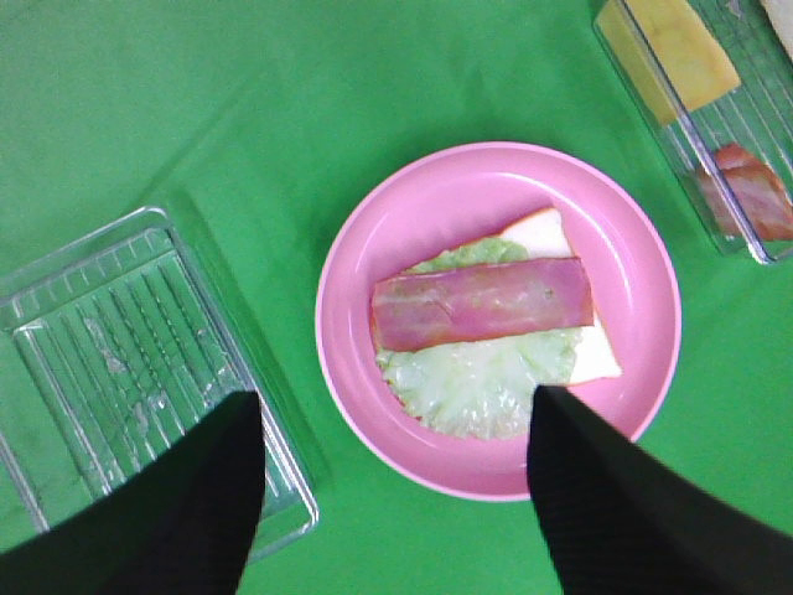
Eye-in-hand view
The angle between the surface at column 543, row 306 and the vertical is 88°.
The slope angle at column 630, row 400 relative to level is 50°.
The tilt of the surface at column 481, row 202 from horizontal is 10°.
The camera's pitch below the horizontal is 88°.
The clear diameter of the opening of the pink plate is 19.5 cm.
